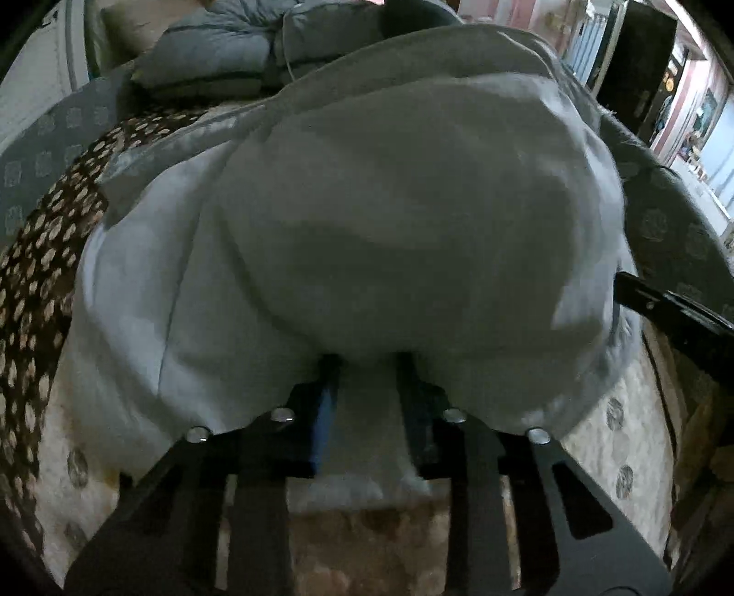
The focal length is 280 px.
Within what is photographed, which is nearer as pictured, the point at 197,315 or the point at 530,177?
the point at 530,177

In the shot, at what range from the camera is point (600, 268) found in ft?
0.279

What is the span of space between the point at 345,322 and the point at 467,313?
45mm

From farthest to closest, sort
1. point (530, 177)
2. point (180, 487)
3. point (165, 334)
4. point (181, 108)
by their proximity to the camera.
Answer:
point (181, 108), point (165, 334), point (530, 177), point (180, 487)

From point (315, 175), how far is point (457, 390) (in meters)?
0.103

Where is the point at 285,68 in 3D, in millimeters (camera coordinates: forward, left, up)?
(585, 231, 631)

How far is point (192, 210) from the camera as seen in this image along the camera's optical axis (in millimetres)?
115

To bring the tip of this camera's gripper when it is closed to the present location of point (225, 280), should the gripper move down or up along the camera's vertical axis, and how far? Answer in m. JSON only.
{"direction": "up", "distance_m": 0.040}

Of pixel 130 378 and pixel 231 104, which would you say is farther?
pixel 231 104

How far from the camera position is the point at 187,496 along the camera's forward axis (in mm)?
42

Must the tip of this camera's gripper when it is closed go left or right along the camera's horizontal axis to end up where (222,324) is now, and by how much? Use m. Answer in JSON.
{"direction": "left", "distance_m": 0.061}

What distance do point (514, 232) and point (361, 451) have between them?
0.333ft

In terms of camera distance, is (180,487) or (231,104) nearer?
(180,487)

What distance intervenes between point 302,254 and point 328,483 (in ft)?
0.299

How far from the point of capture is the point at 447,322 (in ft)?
0.335

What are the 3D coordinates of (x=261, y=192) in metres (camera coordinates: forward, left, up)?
(0.101, 0.041, 0.040)

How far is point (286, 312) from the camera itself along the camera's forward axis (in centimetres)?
10.8

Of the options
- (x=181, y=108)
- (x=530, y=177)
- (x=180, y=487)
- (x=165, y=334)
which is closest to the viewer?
(x=180, y=487)

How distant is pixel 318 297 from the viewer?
104 mm

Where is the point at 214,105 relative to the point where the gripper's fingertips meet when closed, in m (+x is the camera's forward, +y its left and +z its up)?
(0.460, 0.440, 0.576)

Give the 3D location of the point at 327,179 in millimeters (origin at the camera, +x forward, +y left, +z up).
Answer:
(95, 14, 41)

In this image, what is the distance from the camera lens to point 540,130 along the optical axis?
8.3 cm

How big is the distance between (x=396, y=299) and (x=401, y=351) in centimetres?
2.2

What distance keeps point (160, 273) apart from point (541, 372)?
0.183 metres

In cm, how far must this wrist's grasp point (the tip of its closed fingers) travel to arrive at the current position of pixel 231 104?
82.2

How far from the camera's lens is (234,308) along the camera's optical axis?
0.110 meters

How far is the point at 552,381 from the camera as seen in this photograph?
0.348ft
